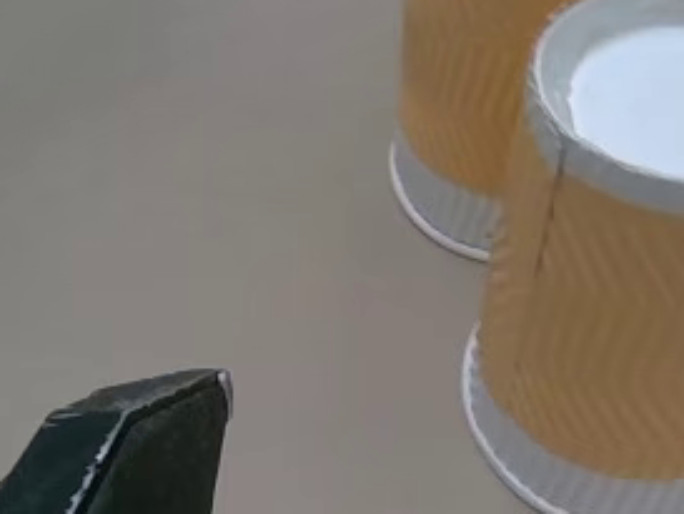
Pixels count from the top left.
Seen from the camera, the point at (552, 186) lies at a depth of 15.4 cm.
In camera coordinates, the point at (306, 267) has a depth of 26.4 cm.
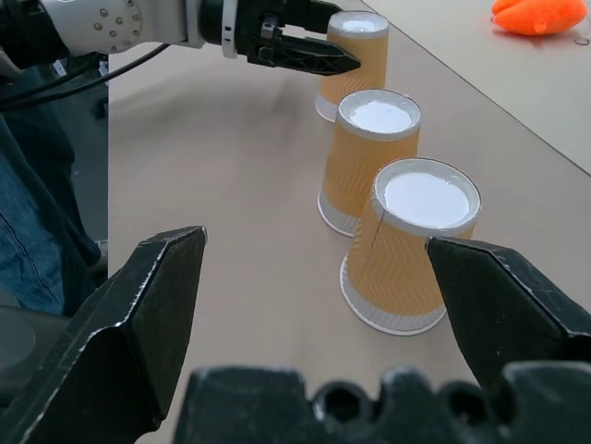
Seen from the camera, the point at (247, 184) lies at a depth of 32.3 cm.
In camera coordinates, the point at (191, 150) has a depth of 35.1 cm.
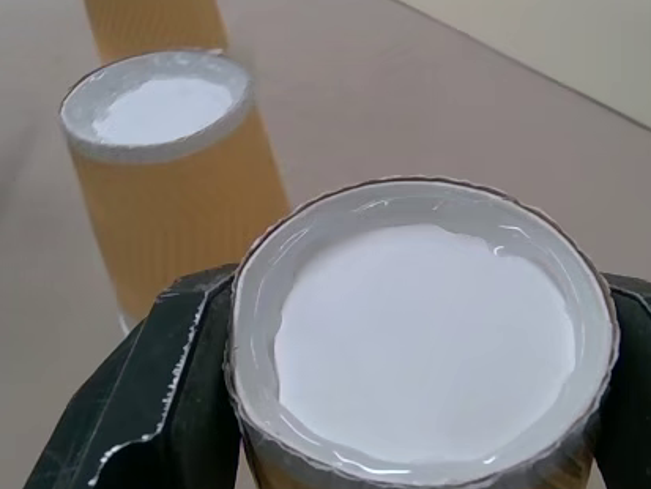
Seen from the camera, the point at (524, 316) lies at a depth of 7.9 cm.
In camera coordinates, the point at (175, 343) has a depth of 7.0 cm.
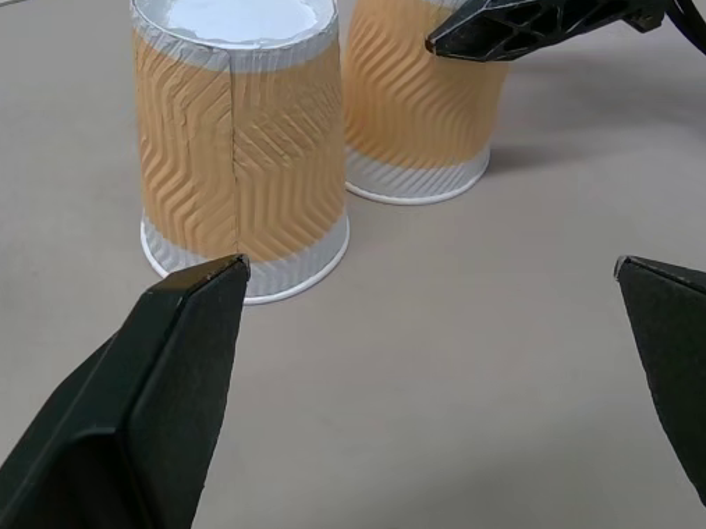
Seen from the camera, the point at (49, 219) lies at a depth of 20.9 cm.
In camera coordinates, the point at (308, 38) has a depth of 14.4 cm.
